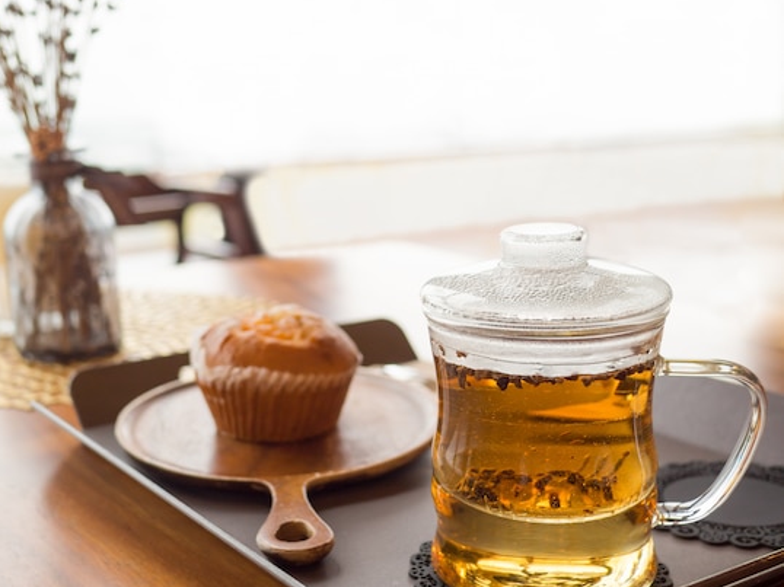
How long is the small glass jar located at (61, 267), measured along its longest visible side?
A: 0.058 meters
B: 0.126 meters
B
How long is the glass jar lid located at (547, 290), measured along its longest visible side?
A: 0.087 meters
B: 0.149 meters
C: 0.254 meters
A
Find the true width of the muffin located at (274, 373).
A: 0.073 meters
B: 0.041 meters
A
